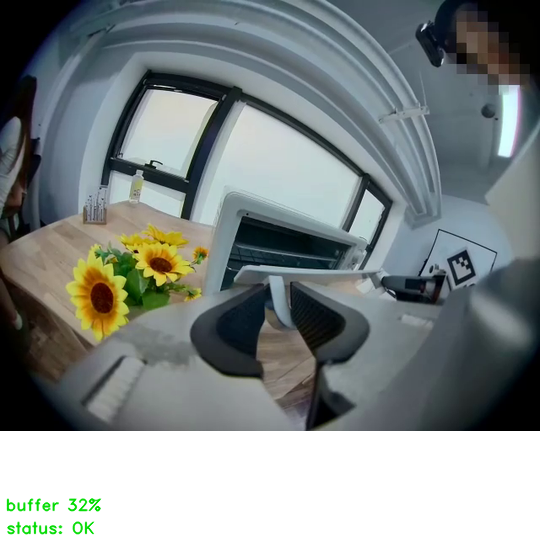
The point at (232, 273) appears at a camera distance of 21.4 cm.
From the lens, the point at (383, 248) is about 157.7 cm away.
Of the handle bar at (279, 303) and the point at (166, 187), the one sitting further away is the point at (166, 187).
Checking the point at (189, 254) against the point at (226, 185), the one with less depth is the point at (189, 254).
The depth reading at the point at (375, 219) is 165.0 cm.
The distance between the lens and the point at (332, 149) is 114.7 cm.
